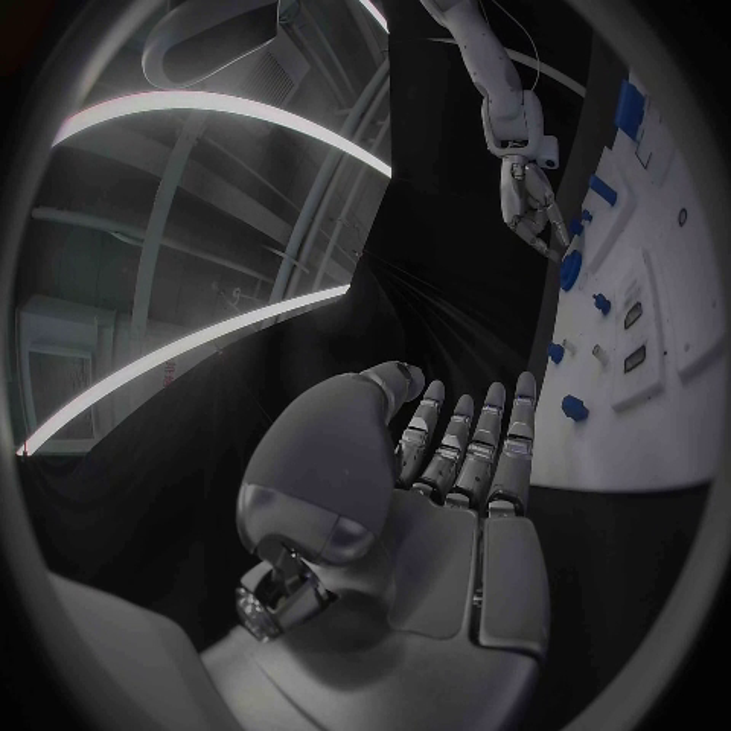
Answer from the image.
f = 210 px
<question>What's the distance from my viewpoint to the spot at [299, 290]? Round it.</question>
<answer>3.06m</answer>
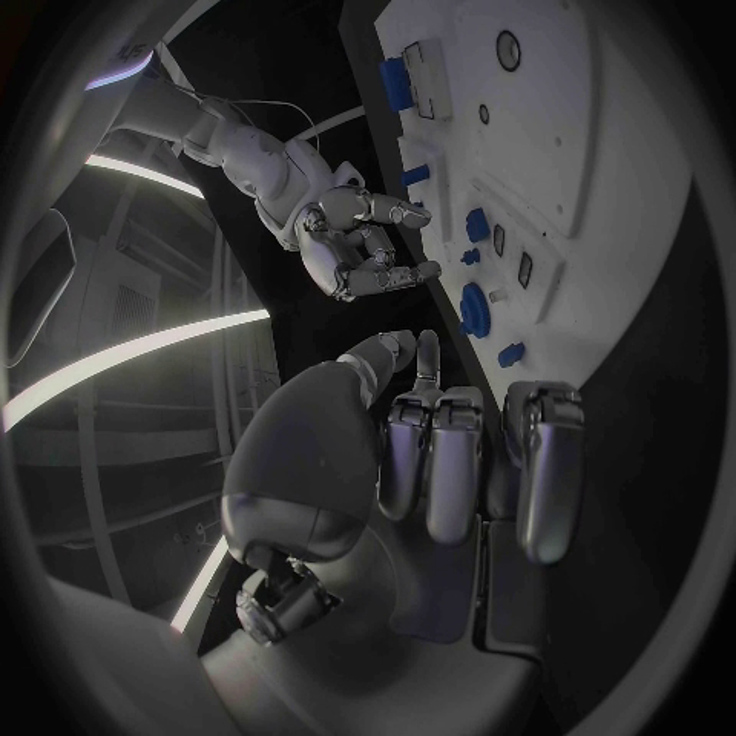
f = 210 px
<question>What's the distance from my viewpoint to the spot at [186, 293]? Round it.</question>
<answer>2.10m</answer>
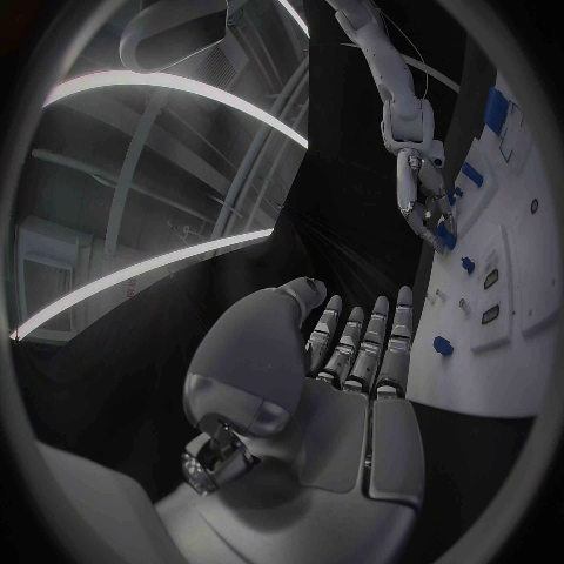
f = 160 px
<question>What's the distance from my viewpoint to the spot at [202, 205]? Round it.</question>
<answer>2.36m</answer>
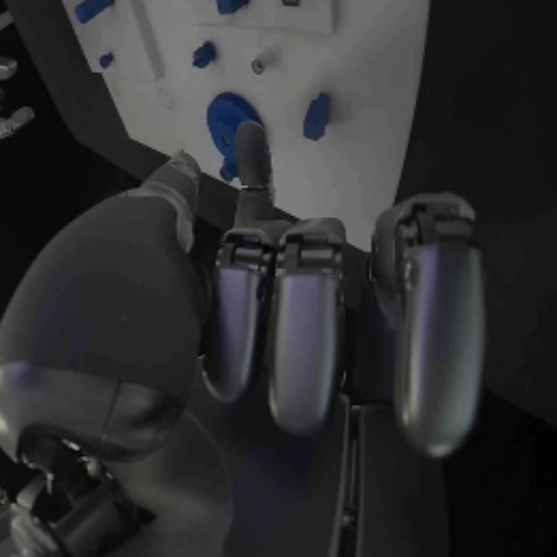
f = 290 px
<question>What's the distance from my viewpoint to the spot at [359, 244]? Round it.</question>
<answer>0.26m</answer>
